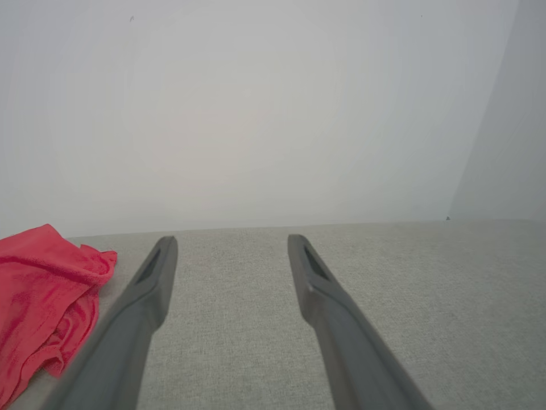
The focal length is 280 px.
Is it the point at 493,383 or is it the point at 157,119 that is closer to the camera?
the point at 493,383

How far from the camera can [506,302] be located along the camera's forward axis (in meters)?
0.327

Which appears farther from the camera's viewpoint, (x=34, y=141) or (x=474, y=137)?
(x=474, y=137)

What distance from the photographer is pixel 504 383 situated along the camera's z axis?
0.247 metres

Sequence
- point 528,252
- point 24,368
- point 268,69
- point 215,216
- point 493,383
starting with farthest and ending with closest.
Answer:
point 215,216 → point 268,69 → point 528,252 → point 493,383 → point 24,368

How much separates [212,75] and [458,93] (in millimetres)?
534

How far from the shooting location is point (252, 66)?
504 millimetres

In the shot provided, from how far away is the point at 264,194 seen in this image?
619 mm

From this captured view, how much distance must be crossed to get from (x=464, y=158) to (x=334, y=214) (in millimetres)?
348

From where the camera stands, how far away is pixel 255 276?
34.6cm

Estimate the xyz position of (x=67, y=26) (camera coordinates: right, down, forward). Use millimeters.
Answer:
(-330, -290, 397)

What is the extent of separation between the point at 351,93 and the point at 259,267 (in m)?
0.412

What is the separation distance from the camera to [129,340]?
0.203ft

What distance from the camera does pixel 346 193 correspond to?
26.69 inches

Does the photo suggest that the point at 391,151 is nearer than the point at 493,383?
No

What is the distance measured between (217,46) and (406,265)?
451mm

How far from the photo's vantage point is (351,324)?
0.069m

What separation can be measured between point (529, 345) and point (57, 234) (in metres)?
0.478

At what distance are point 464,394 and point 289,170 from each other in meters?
0.453

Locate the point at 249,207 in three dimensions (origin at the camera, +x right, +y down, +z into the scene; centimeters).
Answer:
(-5.2, 0.6, 62.3)

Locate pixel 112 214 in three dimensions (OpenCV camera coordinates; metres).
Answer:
(-0.334, 0.022, 0.548)

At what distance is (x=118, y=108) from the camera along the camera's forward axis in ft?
1.530

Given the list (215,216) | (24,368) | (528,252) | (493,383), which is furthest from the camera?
(215,216)
